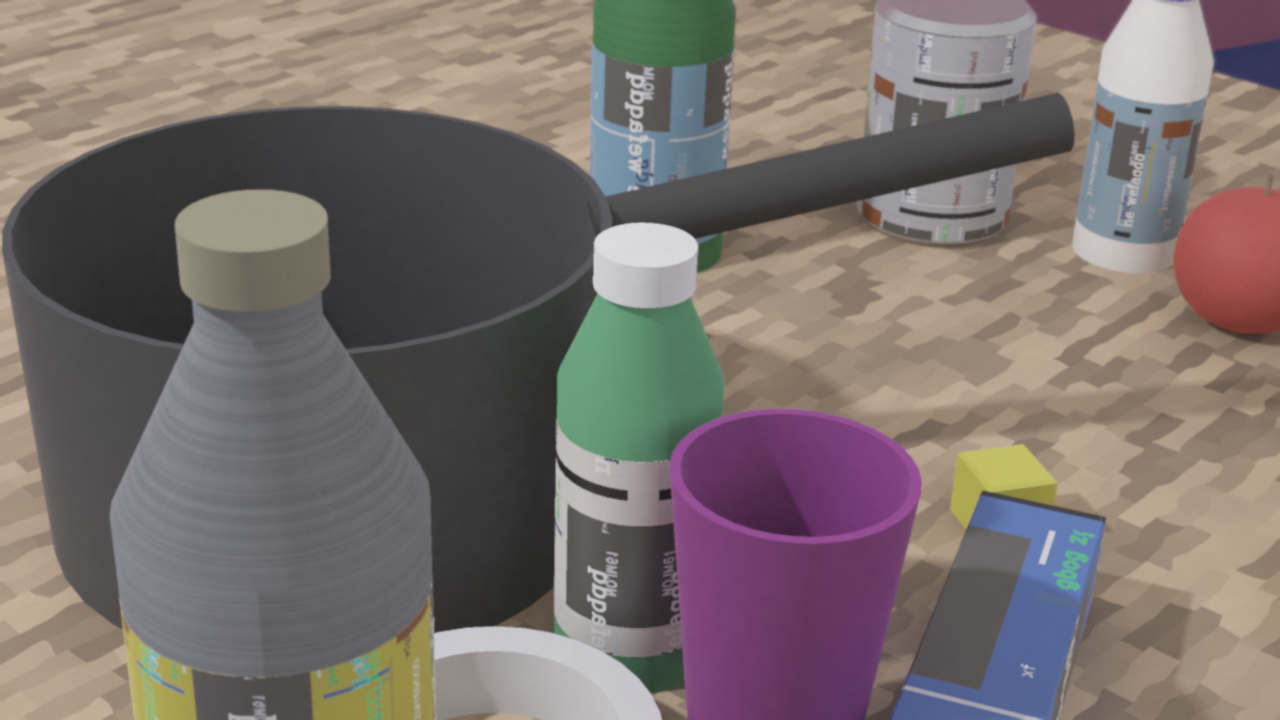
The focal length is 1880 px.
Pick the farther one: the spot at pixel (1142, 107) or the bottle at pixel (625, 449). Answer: the spot at pixel (1142, 107)
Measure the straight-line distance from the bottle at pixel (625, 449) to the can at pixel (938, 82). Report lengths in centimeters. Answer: around 36.6 centimeters
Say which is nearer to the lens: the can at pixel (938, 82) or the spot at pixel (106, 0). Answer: the can at pixel (938, 82)
